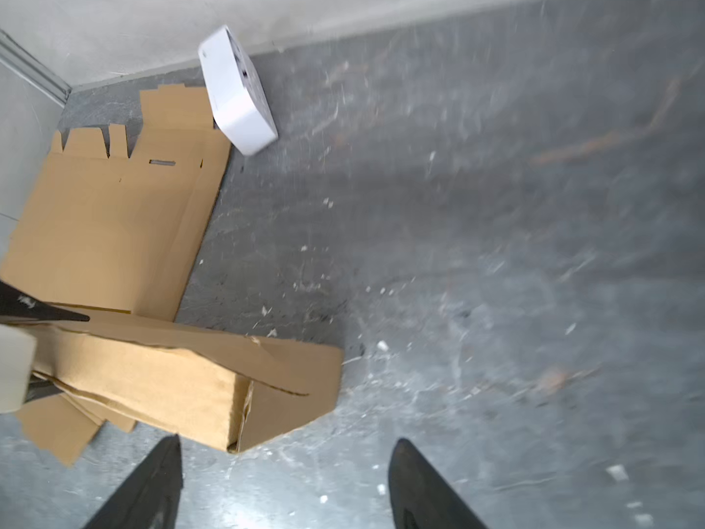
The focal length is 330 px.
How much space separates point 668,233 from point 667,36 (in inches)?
6.18

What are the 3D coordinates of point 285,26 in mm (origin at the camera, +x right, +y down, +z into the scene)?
(-95, -310, 449)

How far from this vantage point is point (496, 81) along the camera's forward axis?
348mm

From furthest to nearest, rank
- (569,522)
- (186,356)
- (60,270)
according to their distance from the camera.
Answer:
(60,270), (569,522), (186,356)

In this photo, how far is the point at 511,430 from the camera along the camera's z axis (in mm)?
268

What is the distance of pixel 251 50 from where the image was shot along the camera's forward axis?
463mm

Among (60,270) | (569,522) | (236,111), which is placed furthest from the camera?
(60,270)

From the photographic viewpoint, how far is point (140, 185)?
1.465 ft

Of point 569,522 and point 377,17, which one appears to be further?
point 377,17

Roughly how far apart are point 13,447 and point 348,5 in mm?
720

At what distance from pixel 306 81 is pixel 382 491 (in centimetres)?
41.8

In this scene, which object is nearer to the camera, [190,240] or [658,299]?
[658,299]

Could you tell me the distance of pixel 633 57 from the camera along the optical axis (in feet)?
1.063

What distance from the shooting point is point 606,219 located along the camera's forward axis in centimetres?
29.4

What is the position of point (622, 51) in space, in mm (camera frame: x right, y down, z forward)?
(216, -165, 327)

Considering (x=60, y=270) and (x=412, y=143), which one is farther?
(x=60, y=270)

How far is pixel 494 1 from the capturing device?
375mm

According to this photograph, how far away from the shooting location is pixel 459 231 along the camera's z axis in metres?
0.316

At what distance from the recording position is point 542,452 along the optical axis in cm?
26.1

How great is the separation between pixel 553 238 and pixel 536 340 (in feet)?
0.254

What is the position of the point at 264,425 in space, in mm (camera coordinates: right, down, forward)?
(-48, 80, 169)

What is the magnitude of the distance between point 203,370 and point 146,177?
0.416m

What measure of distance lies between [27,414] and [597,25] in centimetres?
73.3
